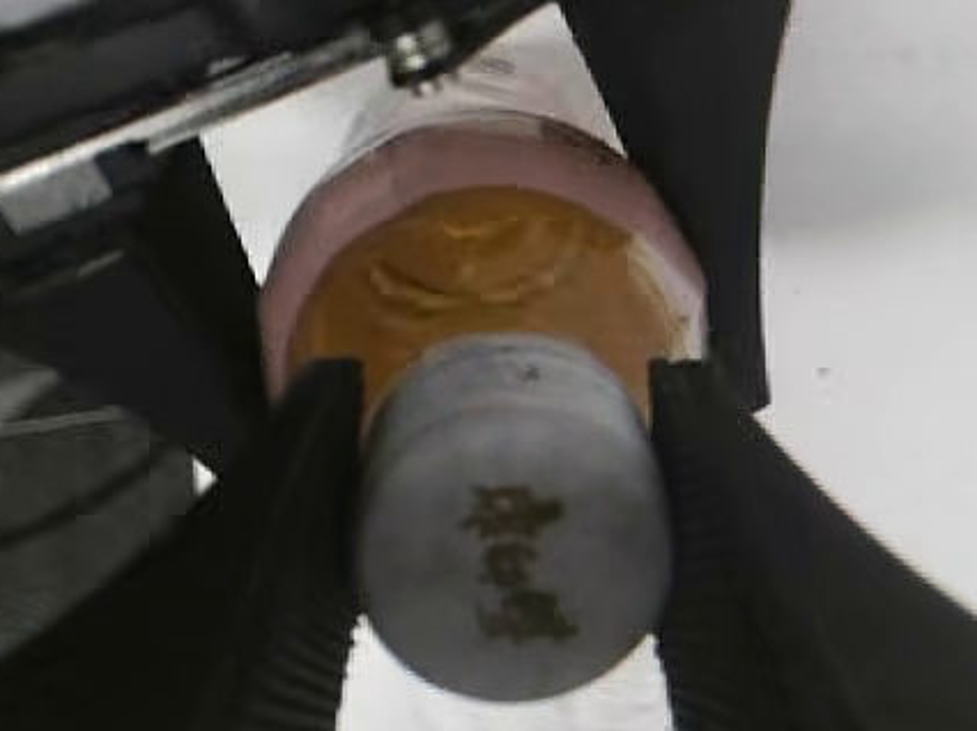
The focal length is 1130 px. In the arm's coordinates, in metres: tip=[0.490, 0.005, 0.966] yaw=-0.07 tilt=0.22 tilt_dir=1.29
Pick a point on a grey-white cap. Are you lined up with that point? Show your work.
Grey-white cap: pixel (516, 518)
Where the gripper would land: (512, 451)
Error right in the picture ≈ -0.001 m
Error up in the picture ≈ 0.004 m
Picture right, in the arm's axes = (cos(yaw), sin(yaw)) = (cos(-0.07), sin(-0.07)) = (0.998, -0.070)
Picture up, in the arm's axes = (-sin(yaw), cos(yaw)) = (0.070, 0.998)
Move = error right · picture right + error up · picture up = -0.001 · (0.998, -0.070) + 0.004 · (0.070, 0.998) = (-0.001, 0.004) m
New position = tip + move = (0.490, 0.005) + (-0.001, 0.004) = (0.489, 0.009) m
Length of the move = √((-0.001)² + 0.004²) = 0.004 m
Lined up (within 0.02 m)? 0.004 < 0.02, so yes
